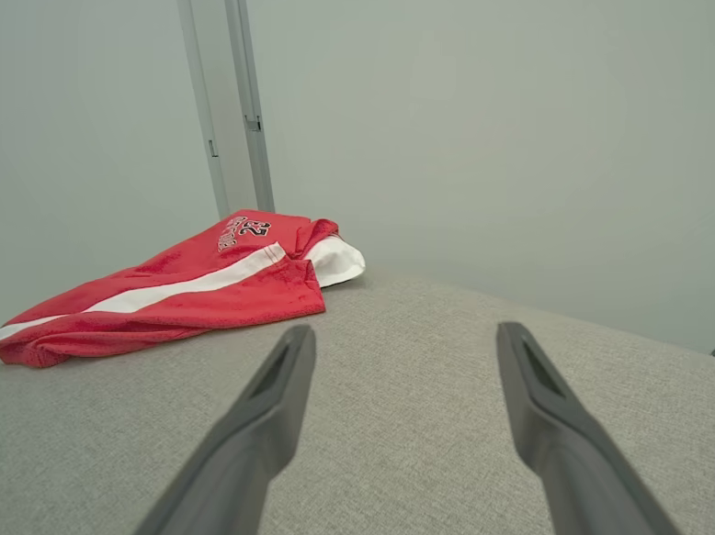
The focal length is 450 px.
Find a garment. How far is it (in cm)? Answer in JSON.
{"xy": [239, 277], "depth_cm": 42.9}
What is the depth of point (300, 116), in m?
0.851
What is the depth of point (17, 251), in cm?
70.0
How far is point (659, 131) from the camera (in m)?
0.515
